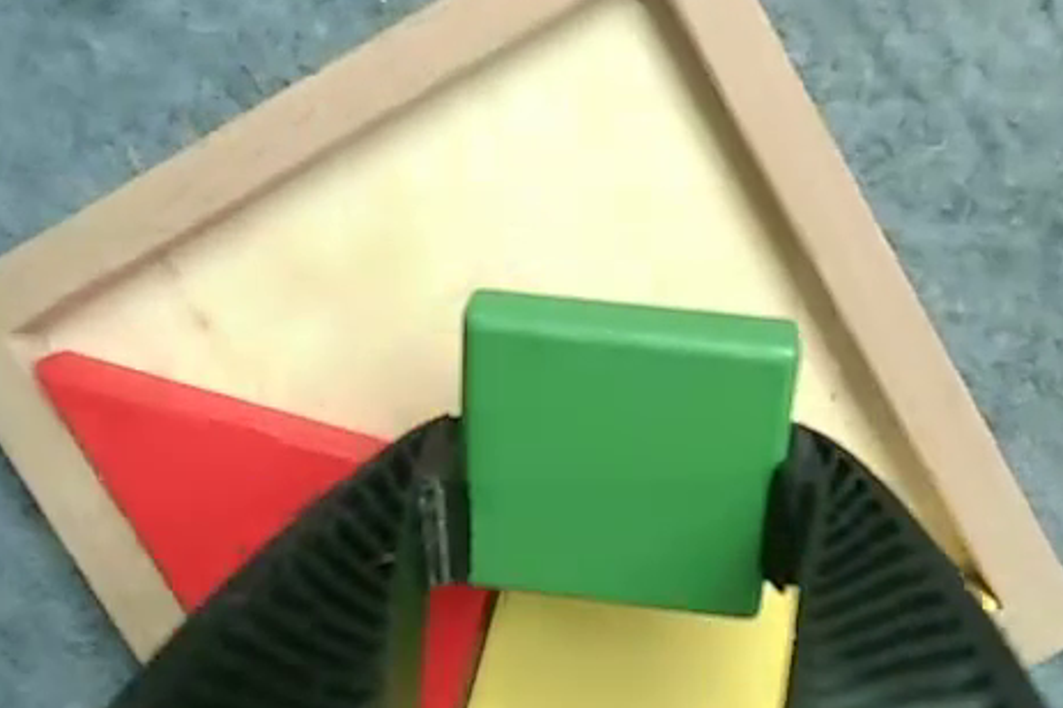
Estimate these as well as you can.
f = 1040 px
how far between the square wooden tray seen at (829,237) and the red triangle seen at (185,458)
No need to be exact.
0.09 m
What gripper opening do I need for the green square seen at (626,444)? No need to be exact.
0.03 m
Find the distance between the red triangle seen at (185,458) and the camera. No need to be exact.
0.14 m
